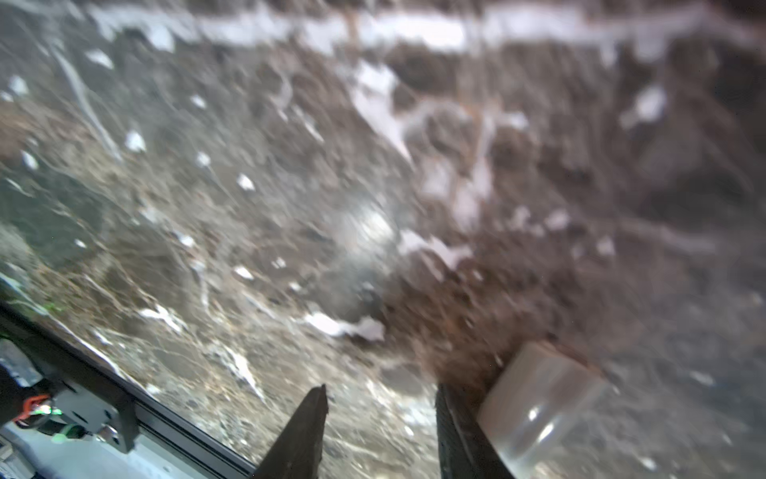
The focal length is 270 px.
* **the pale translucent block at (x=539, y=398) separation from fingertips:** 5 centimetres
